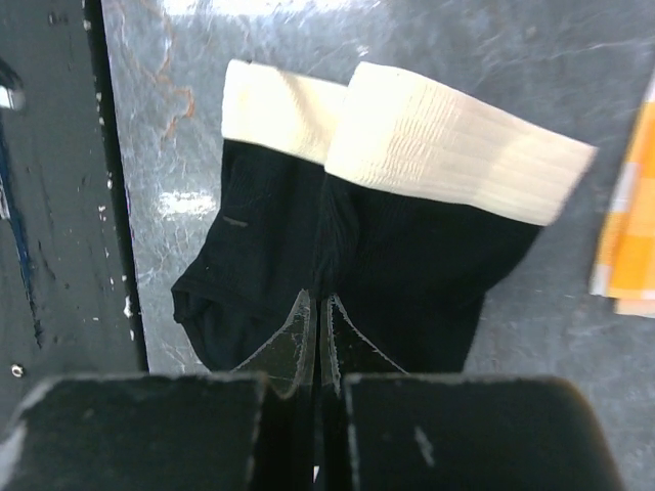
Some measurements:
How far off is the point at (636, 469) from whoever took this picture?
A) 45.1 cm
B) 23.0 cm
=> B) 23.0 cm
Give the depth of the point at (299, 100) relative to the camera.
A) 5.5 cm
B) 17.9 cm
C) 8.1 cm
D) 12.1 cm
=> B) 17.9 cm
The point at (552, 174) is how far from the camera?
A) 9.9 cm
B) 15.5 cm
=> B) 15.5 cm
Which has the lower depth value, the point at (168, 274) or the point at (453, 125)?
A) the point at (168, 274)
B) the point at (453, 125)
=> B) the point at (453, 125)
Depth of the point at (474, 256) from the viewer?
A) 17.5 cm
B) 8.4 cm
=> A) 17.5 cm
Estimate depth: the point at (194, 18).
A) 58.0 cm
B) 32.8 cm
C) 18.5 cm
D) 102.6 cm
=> C) 18.5 cm
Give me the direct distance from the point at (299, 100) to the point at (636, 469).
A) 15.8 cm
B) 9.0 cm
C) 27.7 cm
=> C) 27.7 cm
